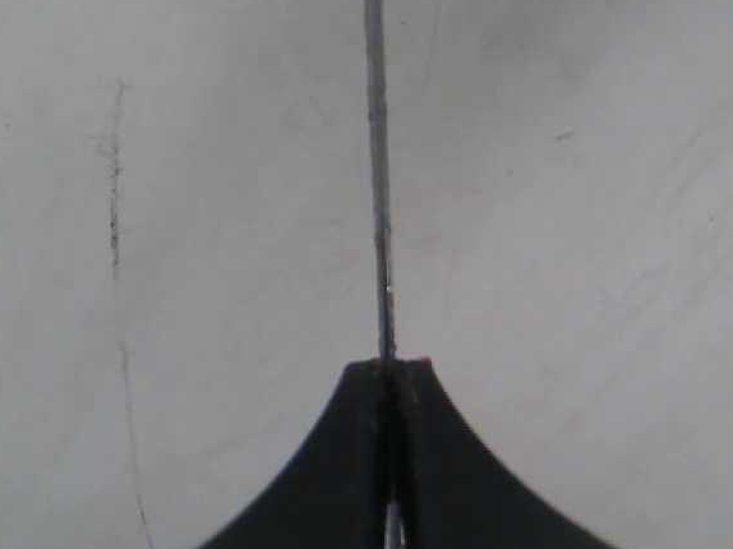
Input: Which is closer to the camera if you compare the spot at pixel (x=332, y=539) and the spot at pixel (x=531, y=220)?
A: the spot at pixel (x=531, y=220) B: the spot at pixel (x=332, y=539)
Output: B
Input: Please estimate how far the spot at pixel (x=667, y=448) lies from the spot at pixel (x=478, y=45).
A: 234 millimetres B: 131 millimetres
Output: B
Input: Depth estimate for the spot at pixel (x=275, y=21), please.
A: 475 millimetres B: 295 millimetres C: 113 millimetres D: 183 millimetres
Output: D
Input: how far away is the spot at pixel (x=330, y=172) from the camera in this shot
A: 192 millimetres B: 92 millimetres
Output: A
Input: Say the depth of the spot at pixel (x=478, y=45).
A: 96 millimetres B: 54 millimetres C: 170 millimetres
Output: C
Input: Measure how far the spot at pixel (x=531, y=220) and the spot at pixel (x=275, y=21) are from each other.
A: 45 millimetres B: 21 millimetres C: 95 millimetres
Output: C
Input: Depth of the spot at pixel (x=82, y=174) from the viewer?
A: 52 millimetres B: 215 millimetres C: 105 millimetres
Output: B
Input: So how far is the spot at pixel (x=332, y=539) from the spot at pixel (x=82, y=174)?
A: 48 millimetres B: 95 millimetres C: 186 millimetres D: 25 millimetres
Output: C
